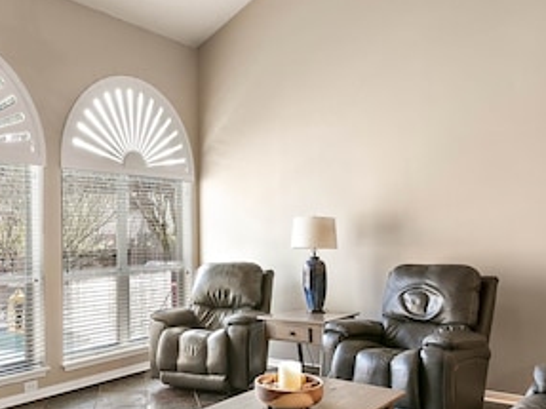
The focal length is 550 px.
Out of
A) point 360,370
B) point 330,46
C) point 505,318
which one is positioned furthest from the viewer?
point 330,46

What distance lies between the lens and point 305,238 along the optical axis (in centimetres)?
437

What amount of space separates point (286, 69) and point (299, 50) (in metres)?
0.20

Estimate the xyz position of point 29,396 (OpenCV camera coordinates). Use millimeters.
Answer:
(-1825, 1439, 3783)

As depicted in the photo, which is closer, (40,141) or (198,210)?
(40,141)

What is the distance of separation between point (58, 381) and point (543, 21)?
436cm

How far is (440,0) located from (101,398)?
13.0ft

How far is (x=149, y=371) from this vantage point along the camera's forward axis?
472 cm

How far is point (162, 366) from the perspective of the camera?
4194 millimetres

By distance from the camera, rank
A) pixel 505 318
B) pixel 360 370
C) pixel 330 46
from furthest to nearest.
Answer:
pixel 330 46 → pixel 505 318 → pixel 360 370

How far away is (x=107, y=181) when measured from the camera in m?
4.66

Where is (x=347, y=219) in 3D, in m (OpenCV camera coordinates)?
(0.59, 0.14, 4.79)

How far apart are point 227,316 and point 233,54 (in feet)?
8.57

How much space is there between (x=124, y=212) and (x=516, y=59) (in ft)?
10.7

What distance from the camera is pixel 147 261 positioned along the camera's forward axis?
5.04m

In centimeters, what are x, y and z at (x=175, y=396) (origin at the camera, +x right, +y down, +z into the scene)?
(-76, 149, 409)

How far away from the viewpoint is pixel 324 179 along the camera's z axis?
16.1 feet

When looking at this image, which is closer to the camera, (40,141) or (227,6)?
(40,141)

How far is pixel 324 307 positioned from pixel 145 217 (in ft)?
6.01

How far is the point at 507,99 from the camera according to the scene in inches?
166

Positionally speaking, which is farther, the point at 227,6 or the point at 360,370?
the point at 227,6

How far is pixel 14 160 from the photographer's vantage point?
3.81m

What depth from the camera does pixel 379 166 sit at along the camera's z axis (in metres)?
4.66
